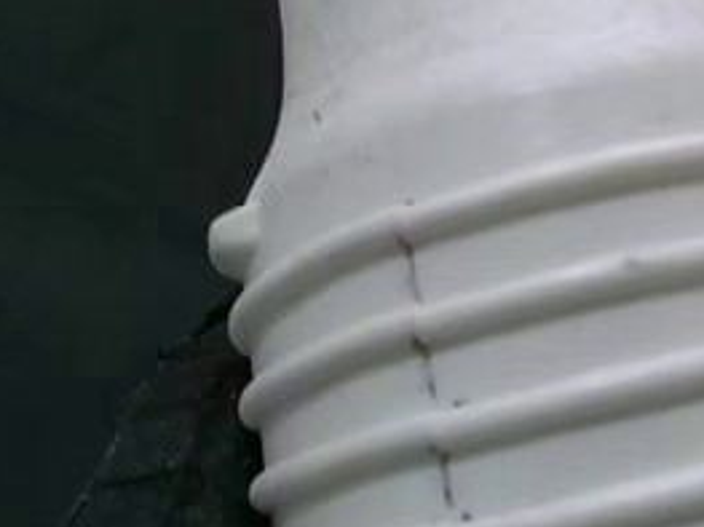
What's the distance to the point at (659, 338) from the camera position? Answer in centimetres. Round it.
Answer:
6 centimetres
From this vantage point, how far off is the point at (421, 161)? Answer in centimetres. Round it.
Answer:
7 centimetres
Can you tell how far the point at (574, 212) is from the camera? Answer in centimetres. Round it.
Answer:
6 centimetres
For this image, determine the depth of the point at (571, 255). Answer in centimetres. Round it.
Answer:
6 centimetres
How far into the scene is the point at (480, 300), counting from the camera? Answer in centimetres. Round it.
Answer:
6 centimetres
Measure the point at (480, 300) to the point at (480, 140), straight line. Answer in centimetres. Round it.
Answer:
1 centimetre
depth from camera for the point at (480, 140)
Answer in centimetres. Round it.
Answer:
6 centimetres
